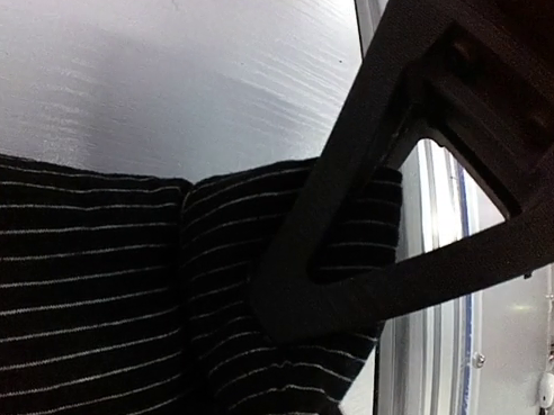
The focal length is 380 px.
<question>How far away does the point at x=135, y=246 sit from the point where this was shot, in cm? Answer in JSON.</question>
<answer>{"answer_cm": 9}</answer>
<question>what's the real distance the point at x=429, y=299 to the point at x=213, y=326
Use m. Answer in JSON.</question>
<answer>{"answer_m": 0.05}</answer>
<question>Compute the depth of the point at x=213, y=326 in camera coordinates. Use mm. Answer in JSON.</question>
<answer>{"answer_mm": 87}</answer>
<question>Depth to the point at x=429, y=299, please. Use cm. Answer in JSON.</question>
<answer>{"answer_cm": 7}</answer>
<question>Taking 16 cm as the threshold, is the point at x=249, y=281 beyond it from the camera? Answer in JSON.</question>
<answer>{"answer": false}</answer>
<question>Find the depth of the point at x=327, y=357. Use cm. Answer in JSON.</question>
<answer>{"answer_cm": 8}</answer>
